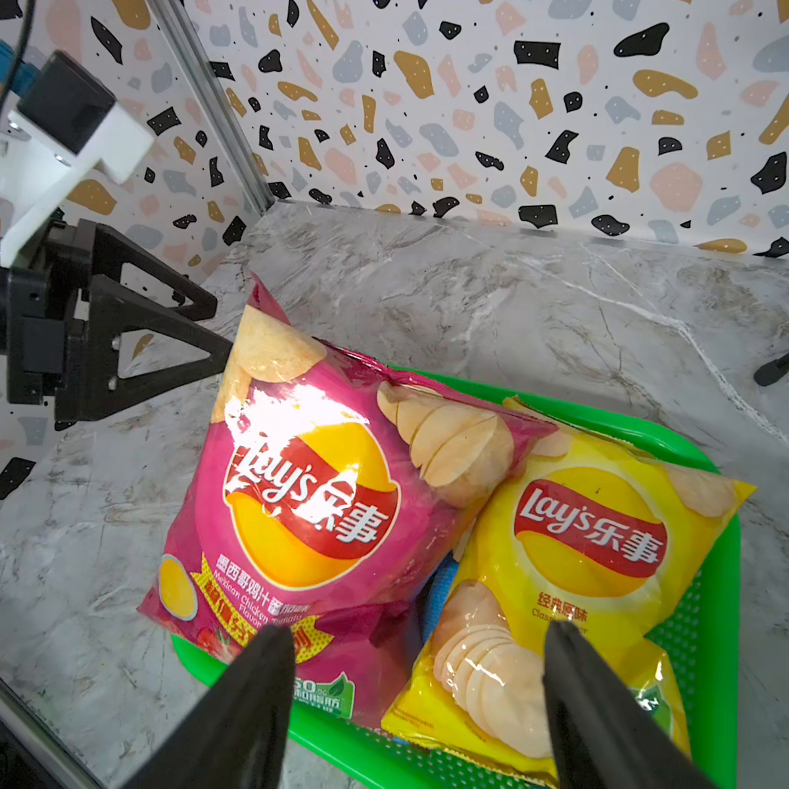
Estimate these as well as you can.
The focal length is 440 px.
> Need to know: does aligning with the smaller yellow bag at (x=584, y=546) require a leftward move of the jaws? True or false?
False.
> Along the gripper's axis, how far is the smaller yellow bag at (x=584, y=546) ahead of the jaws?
About 12.1 cm.
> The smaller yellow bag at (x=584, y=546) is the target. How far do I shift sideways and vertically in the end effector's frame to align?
Right by 9.0 cm / down by 9.3 cm.
